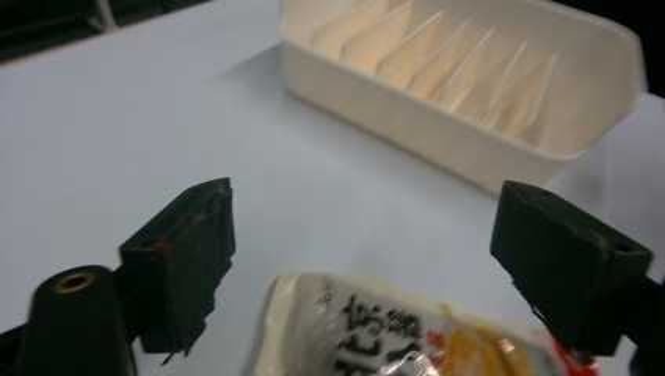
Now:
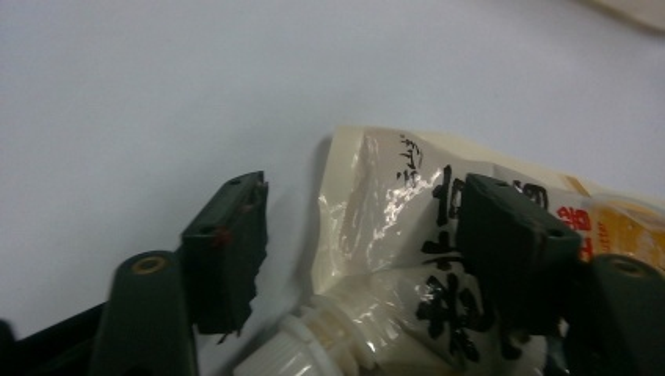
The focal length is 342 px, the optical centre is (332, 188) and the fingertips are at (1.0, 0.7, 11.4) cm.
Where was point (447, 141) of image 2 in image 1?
[355, 277]
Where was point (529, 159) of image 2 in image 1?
[415, 290]
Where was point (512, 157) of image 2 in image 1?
[404, 289]
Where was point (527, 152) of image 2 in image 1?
[415, 285]
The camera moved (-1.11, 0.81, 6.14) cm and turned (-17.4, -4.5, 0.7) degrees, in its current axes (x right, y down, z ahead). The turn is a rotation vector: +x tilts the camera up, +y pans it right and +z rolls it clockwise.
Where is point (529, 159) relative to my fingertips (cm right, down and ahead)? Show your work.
In image 1: (415, 290)
Lens distortion: small
Corrected for the turn = (415, 290) rotated by (17.4, 4.5, -0.7) degrees = (441, 183)
Shift in x = 441 - 529 = -88 px
Pixels from centre = 441 - 332 = 109 px
Depth = (focal length · move right - pixels from centre · move ahead) / shift = (342 · (-1.11) - 109 · 6.14) / (-88) = (-379.62 - 669.26) / (-88) = -1048.88 / (-88) = 11.9 cm
Right of the camera = (x - centre x) · depth / focal length = (529 - 332) · 11.9 / 342 = 6.9 cm
Down from the camera = (y - centre y) · depth / focal length = (159 - 188) · 11.9 / 342 = -1.0 cm
From the fingertips = (right, down, depth) - fingertips = (6.9, -1.0, 11.9) - (1.0, 0.7, 11.4) = (5.9, -1.7, 0.5) cm
Would closing now pinch that exact spot? no
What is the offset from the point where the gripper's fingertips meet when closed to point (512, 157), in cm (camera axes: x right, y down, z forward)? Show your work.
In image 1: (404, 289)
Lens distortion: small
Corrected for the turn = (404, 289) rotated by (17.4, 4.5, -0.7) degrees = (430, 182)
Shift in x = 430 - 512 = -82 px
Pixels from centre = 430 - 332 = 98 px
Depth = (focal length · move right - pixels from centre · move ahead) / shift = (342 · (-1.11) - 98 · 6.14) / (-82) = (-379.62 - 601.72) / (-82) = -981.34 / (-82) = 12.0 cm
Right of the camera = (x - centre x) · depth / focal length = (512 - 332) · 12.0 / 342 = 6.3 cm
Down from the camera = (y - centre y) · depth / focal length = (157 - 188) · 12.0 / 342 = -1.1 cm
From the fingertips = (right, down, depth) - fingertips = (6.3, -1.1, 12.0) - (1.0, 0.7, 11.4) = (5.3, -1.8, 0.6) cm
Would closing now pinch that exact spot? no
